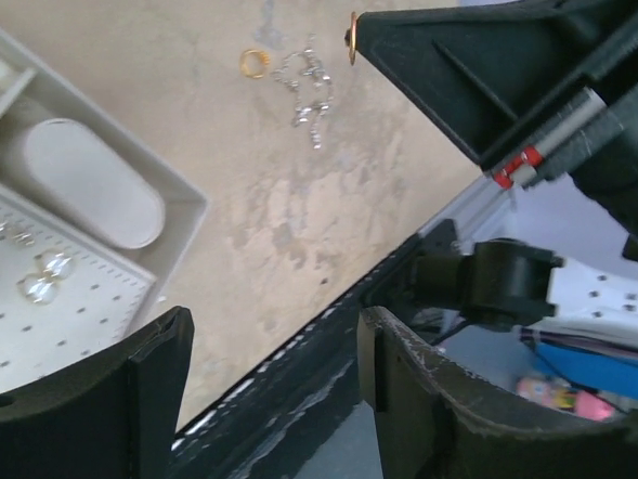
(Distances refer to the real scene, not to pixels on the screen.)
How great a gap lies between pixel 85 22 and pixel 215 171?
0.127 m

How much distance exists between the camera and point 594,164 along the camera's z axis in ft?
0.663

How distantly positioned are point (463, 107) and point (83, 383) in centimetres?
18.2

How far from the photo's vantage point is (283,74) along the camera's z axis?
0.396 m

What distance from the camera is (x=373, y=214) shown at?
1.635 ft

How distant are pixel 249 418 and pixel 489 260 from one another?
0.871 ft

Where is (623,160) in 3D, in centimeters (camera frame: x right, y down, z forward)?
(12.7, -3.3, 19.7)

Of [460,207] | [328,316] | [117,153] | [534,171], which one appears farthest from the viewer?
[460,207]

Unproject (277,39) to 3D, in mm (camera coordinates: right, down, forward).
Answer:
(-35, -169, 391)

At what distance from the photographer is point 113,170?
21.1 centimetres

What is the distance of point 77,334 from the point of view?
0.211 meters

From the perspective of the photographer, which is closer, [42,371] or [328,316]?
[42,371]

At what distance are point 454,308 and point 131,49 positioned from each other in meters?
0.391

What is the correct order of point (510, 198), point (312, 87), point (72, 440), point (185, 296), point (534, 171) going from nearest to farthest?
point (72, 440) < point (534, 171) < point (185, 296) < point (312, 87) < point (510, 198)

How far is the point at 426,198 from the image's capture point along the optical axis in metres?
0.576

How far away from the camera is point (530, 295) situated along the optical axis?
0.435 metres

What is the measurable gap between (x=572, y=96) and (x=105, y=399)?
18.8cm

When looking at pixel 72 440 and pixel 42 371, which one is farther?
pixel 42 371

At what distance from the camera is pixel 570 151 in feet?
0.611

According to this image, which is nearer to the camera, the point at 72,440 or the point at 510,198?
the point at 72,440

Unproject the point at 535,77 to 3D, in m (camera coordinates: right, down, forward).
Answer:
(0.090, -0.067, 0.194)

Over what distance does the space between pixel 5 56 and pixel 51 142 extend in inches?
1.49

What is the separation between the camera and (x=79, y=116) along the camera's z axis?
204 mm
